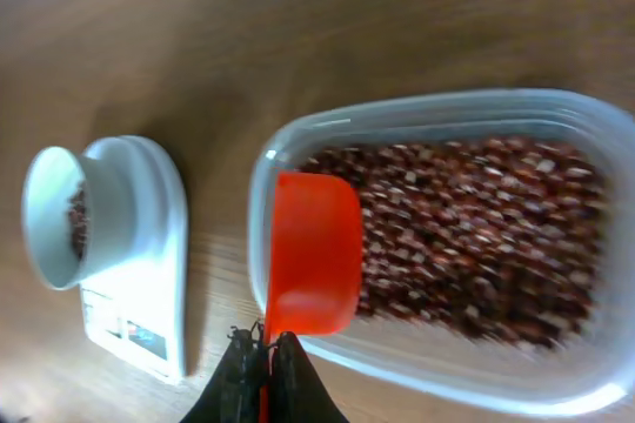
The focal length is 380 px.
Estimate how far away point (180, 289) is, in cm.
33.6
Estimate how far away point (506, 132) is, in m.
0.152
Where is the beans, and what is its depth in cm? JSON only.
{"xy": [476, 235], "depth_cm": 17.3}
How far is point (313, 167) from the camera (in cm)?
20.2
